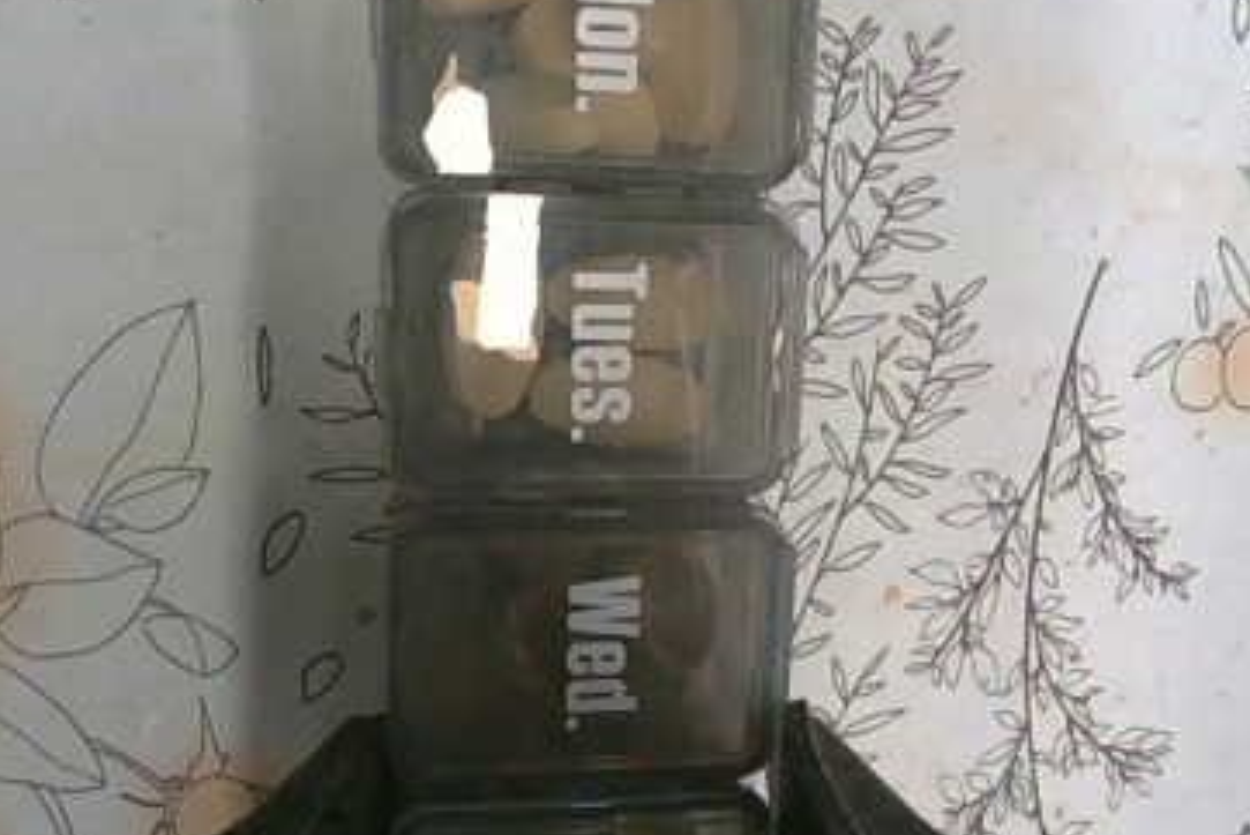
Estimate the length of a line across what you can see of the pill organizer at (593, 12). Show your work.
Physical size ≈ 3.9 cm
Edges: (374, 8), (810, 25)
Size in pixels = √((810 - 374)² + (25 - 8)²) = 436 px
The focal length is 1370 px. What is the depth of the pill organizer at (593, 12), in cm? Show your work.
Depth = focal length · physical size / size in pixels = 1370 · 3.9 / 436 = 12.3 cm
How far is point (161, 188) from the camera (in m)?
0.14
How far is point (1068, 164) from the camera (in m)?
0.15
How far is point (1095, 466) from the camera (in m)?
0.16
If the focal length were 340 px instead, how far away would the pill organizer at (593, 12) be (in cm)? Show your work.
Depth = focal length · physical size / size in pixels = 340 · 3.9 / 436 = 3.0 cm
